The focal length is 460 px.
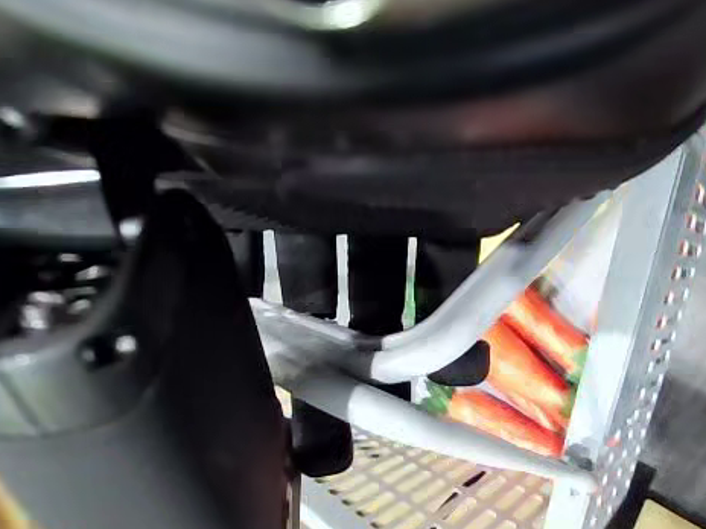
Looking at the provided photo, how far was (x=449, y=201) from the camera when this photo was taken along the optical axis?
0.063 m

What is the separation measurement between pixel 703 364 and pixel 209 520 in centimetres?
78.9

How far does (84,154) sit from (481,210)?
0.049m

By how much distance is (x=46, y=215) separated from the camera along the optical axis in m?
0.051

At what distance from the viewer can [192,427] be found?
5.7 cm

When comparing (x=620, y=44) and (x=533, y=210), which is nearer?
(x=620, y=44)

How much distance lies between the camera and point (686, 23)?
0.146 feet

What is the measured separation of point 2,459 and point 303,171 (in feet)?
0.150

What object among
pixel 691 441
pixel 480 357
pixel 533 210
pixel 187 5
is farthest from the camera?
pixel 691 441

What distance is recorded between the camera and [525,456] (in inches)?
4.69

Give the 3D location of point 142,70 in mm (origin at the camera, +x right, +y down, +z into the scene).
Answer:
(-18, -17, 44)

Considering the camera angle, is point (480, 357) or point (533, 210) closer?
point (533, 210)

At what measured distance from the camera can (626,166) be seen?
2.30 inches

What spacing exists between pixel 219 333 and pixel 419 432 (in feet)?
0.163

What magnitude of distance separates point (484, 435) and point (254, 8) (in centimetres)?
9.7

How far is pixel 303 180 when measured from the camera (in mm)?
58

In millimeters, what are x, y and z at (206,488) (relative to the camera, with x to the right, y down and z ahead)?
(-20, 30, 61)

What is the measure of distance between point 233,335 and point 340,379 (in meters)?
0.038

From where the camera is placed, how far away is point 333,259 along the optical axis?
0.452 ft

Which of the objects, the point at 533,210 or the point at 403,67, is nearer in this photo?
the point at 403,67

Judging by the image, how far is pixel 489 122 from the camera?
4.9 centimetres

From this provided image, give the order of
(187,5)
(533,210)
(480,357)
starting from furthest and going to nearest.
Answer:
(480,357), (533,210), (187,5)

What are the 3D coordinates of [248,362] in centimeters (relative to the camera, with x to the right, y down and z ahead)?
(-1.5, 1.5, 6.8)
